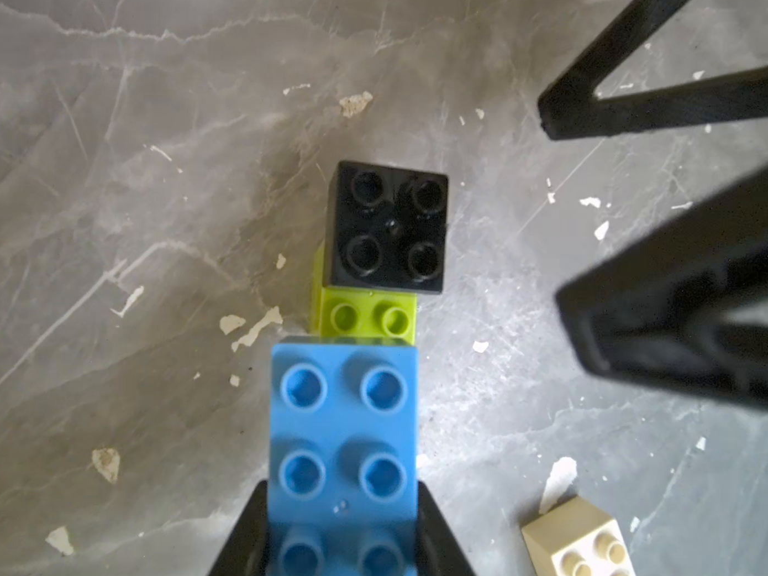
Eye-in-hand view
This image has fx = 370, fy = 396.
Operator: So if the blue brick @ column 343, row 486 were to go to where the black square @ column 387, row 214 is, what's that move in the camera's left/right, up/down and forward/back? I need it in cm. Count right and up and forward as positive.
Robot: (1.4, 5.9, 3.5)
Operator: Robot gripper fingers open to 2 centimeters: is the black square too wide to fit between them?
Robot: Yes.
